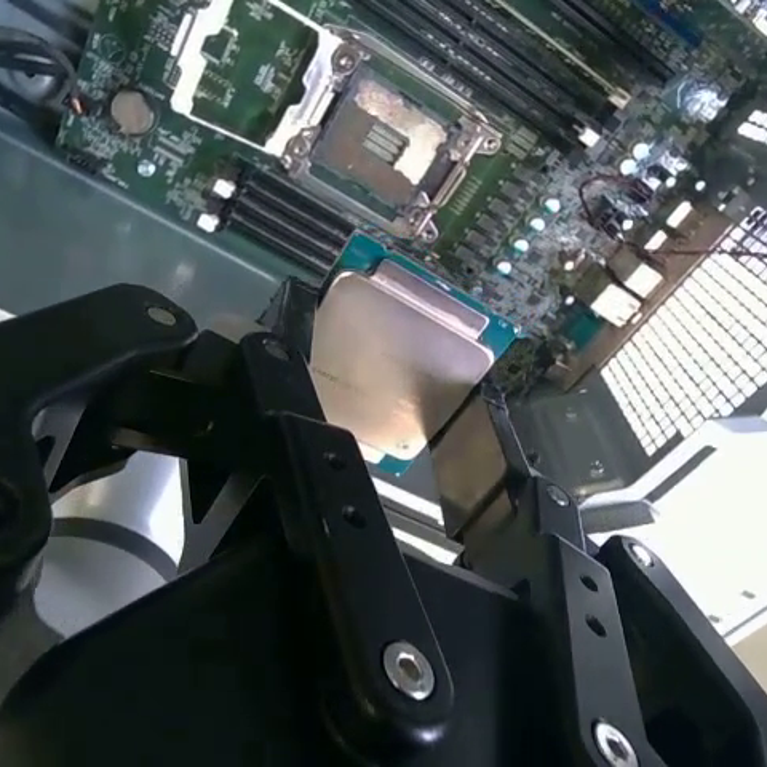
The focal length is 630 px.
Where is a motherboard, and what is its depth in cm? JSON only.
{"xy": [448, 128], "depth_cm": 31.6}
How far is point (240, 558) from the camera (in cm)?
7.6
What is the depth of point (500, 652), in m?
0.079
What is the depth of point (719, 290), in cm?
29.5
